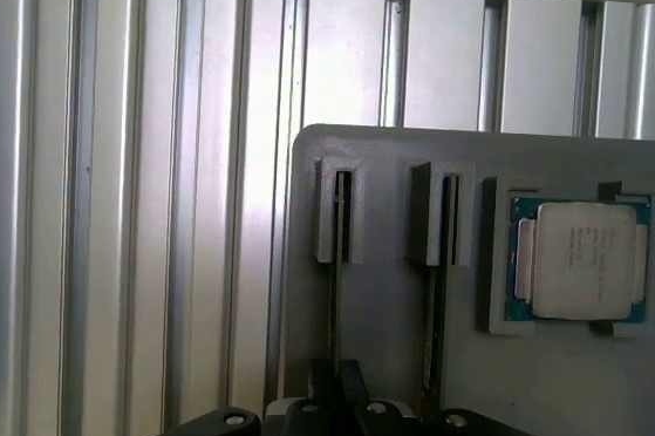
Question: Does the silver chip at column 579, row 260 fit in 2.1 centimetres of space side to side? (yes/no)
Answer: no

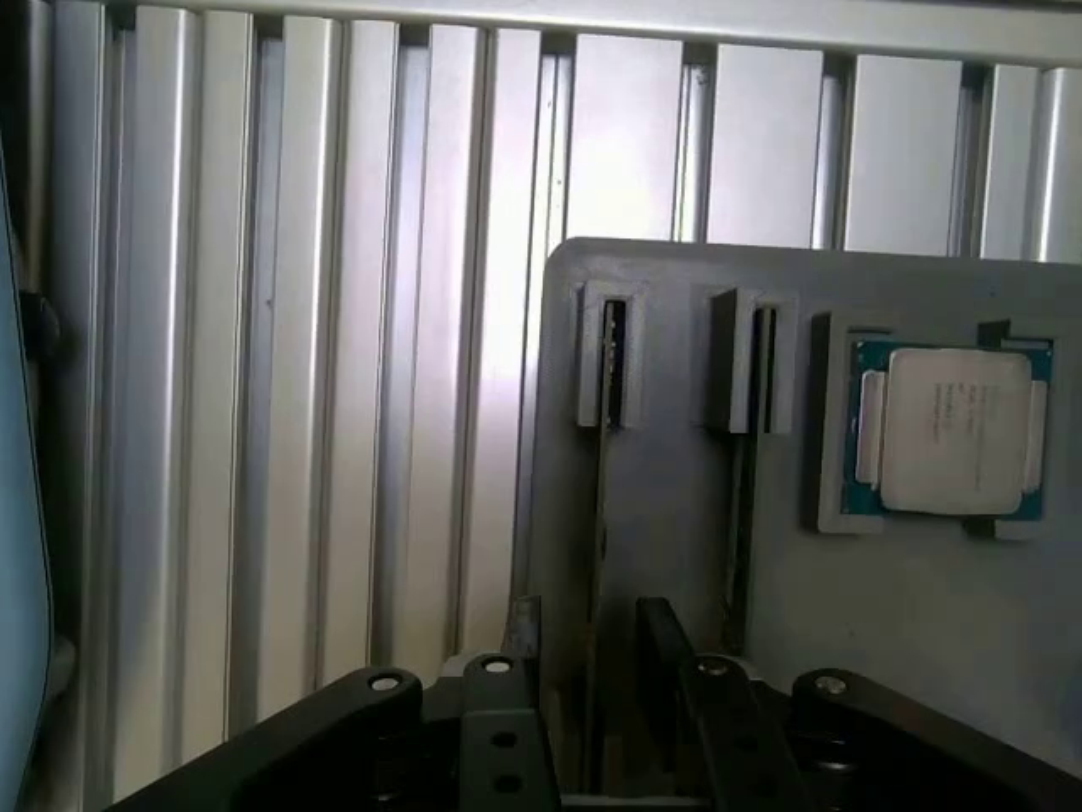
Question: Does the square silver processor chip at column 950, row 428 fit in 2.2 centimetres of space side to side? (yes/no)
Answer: no

